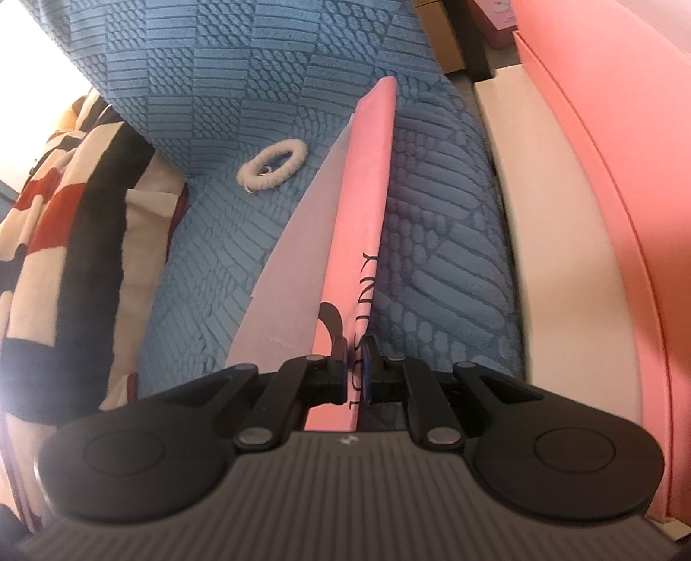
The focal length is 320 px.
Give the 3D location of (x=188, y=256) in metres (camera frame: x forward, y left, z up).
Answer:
(0.332, 0.188, 0.023)

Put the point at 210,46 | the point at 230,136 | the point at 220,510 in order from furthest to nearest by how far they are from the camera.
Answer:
1. the point at 230,136
2. the point at 210,46
3. the point at 220,510

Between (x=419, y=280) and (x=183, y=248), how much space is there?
28.8cm

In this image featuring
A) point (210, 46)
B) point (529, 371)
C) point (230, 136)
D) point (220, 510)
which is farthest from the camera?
point (230, 136)

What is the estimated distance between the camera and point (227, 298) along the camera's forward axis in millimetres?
269

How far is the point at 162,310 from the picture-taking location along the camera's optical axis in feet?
1.06

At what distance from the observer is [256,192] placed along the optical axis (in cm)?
31.3

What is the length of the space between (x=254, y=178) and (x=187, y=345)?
175 mm

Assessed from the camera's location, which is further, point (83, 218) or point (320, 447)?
point (83, 218)

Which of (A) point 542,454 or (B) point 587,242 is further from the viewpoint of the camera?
(B) point 587,242

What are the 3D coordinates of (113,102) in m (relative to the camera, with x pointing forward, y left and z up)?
(0.260, 0.284, 0.206)

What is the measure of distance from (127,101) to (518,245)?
41.3 cm

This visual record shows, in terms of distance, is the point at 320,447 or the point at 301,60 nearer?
the point at 320,447

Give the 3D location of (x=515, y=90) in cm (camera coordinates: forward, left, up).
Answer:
(21.4, -13.6, 15.7)

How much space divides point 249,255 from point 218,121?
0.16 m

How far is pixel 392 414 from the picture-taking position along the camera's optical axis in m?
0.14

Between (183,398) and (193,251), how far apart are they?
30.2 centimetres

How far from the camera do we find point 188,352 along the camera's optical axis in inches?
10.49

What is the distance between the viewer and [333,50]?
231mm

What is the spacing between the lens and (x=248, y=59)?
232 millimetres

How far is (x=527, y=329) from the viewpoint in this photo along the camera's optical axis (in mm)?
154

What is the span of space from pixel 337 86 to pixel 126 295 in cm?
32.7

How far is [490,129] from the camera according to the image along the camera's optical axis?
0.21 m
